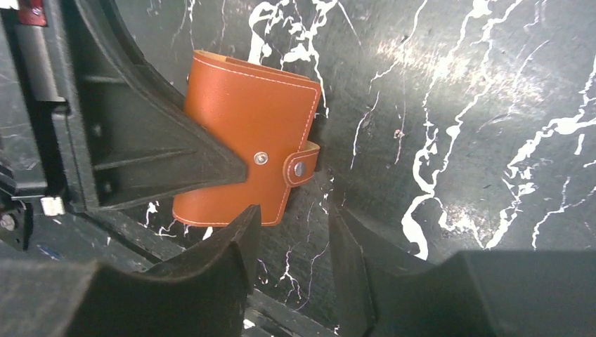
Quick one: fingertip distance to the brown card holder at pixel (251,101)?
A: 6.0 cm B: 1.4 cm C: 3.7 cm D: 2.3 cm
A
